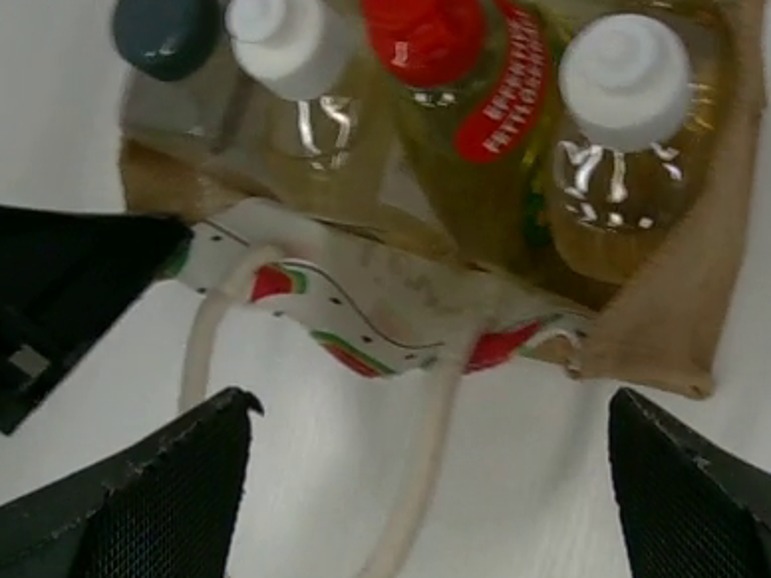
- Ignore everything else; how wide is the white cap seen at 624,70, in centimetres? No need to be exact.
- My estimate is 3 centimetres.
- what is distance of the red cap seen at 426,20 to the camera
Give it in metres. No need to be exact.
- The red cap seen at 426,20 sits about 0.19 metres away.
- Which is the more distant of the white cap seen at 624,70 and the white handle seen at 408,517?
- The farther one is the white handle.
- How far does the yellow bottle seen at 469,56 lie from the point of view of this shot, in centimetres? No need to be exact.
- Close to 20 centimetres.
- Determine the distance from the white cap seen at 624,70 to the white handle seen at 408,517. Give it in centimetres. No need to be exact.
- Estimated: 18 centimetres.
